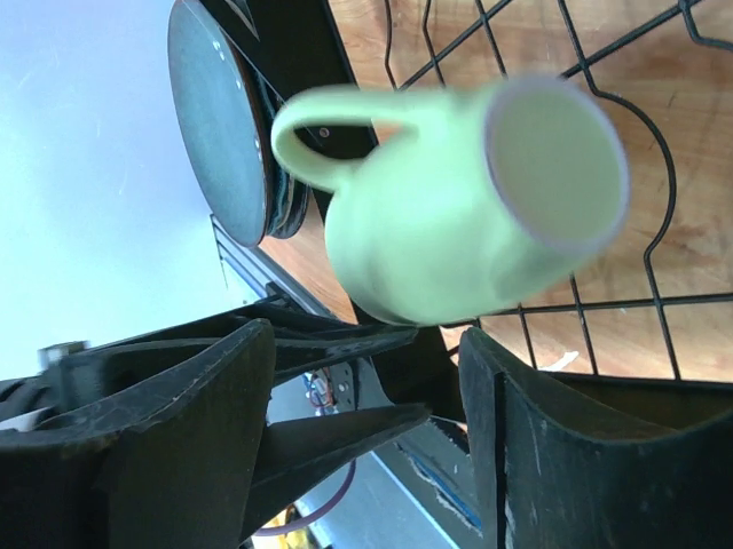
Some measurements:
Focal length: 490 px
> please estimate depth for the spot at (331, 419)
0.216 meters.
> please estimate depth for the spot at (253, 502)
0.172 meters.
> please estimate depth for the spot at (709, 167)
0.167 meters.
